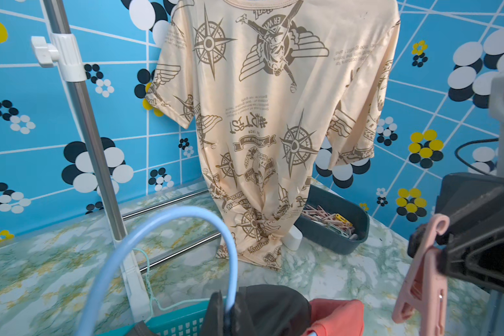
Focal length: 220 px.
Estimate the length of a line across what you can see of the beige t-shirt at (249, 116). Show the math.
True size ≈ 49.9 cm
Edge pixels: (146, 95), (373, 142)
Apparent size = √((373 − 146)² + (142 − 95)²) = 232 px
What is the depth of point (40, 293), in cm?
41.9
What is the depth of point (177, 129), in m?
0.667
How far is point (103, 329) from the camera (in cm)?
38.5
